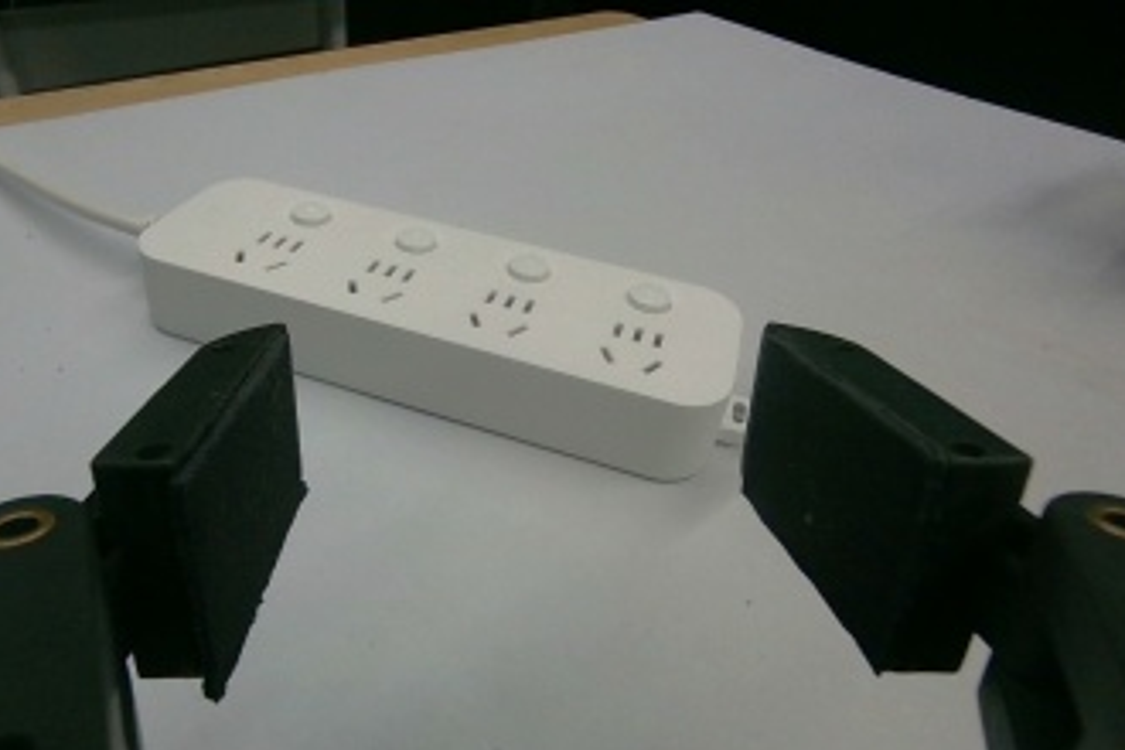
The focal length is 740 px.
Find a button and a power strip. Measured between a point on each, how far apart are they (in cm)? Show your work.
Button: at (646, 298), depth ~ 24.6 cm
Power strip: at (567, 349), depth ~ 22.5 cm
Gap in the image plane ~ 3.4 cm
Depth gap = 24.6 - 22.5 = 2.1 cm
Straight-line distance = sqrt(gap in the image plane**2 + depth gap**2) = sqrt(3.4**2 + 2.1**2) = 4.0 cm
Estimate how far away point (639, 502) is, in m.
0.22
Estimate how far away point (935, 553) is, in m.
0.08
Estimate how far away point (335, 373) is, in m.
0.25
